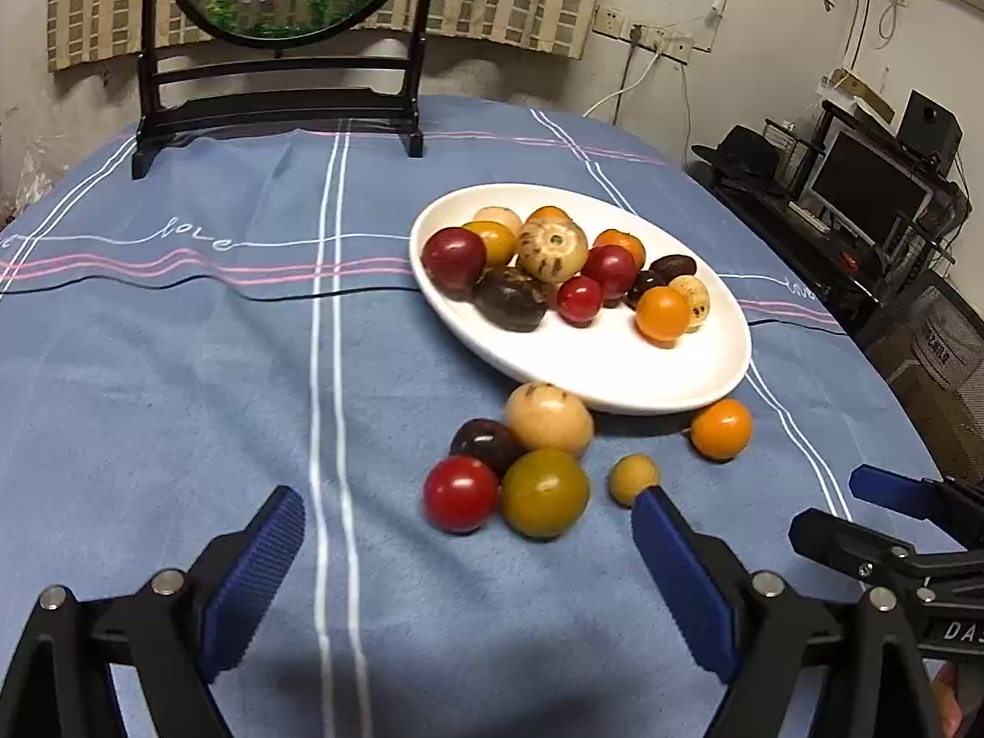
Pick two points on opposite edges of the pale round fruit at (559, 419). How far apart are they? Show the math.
Physical size ~ 4.2 cm
Endpoints: (505, 411), (593, 424)
Apparent size = sqrt((593 - 505)**2 + (424 - 411)**2) = 89 px
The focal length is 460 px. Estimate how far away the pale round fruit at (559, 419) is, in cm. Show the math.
Distance = focal length * physical size / apparent size = 460 * 4.2 / 89 = 21.7 cm
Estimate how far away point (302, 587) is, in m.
0.157
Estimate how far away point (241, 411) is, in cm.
20.4
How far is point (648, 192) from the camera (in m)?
0.504
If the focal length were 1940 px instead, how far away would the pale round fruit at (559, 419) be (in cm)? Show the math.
Distance = focal length * physical size / apparent size = 1940 * 4.2 / 89 = 91.6 cm
